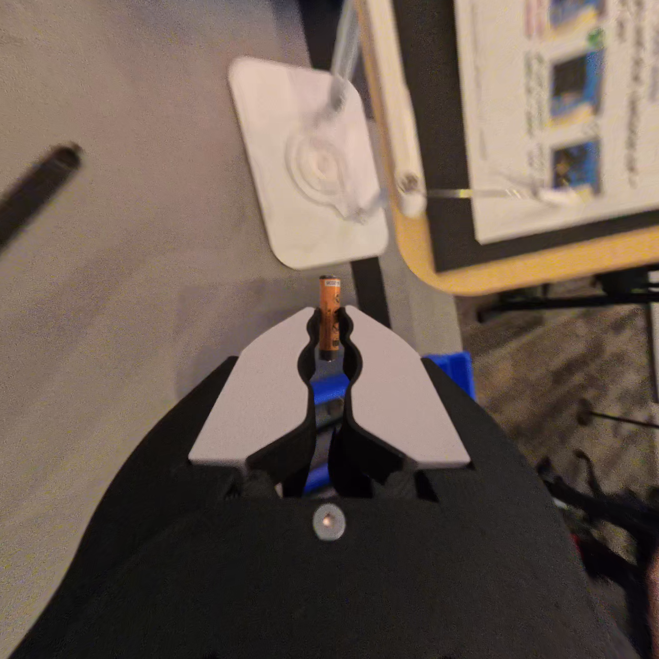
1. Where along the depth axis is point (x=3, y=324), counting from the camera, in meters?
~0.208 m
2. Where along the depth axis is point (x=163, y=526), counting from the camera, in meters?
~0.052 m
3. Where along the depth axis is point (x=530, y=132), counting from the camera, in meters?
~0.158 m
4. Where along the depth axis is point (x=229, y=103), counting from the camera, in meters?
~0.286 m
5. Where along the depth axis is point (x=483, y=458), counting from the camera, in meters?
~0.064 m
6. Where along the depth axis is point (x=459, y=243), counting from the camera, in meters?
~0.180 m
